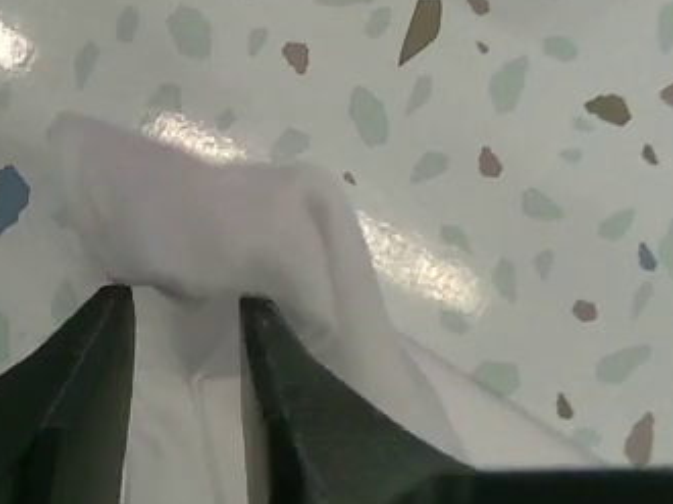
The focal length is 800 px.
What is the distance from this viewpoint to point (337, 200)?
0.877ft

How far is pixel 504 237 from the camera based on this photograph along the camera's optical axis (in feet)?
0.952

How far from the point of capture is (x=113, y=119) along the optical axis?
0.788 ft

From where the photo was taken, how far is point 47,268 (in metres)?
0.238

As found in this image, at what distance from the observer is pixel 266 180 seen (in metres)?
0.259

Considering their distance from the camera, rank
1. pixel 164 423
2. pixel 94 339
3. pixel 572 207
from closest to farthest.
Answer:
pixel 94 339
pixel 164 423
pixel 572 207

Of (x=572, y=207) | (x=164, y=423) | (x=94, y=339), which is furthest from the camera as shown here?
(x=572, y=207)

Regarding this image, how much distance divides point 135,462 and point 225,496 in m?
0.032

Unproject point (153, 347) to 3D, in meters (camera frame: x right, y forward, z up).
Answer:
(-0.056, 0.242, -0.029)

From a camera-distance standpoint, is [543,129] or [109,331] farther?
[543,129]

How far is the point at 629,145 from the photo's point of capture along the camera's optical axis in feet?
0.997

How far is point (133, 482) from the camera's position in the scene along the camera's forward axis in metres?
0.254

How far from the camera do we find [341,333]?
10.21 inches

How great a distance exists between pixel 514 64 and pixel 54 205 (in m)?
0.165

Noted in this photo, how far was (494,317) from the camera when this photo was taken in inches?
11.49

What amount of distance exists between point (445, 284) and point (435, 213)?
0.082 ft

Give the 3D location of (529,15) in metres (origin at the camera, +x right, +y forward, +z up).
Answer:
(0.068, 0.285, 0.084)

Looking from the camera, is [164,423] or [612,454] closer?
[164,423]

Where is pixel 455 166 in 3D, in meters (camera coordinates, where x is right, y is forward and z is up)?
(0.040, 0.281, 0.030)

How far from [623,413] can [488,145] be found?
0.112m

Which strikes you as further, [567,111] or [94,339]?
[567,111]

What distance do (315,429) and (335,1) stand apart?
0.203 meters

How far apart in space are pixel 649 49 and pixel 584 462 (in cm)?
15.2
